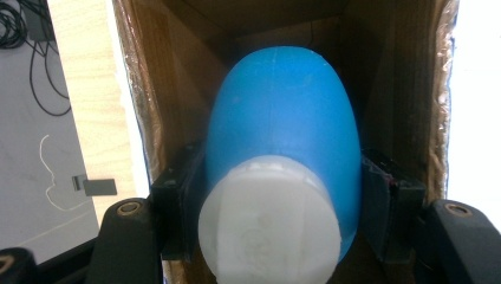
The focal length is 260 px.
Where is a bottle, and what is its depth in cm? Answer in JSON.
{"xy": [279, 219], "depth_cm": 6.0}
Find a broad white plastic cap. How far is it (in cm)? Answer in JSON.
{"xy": [269, 236], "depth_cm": 5.9}
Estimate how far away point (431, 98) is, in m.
0.073
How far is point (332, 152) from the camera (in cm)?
7.5
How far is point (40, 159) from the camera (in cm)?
117.4
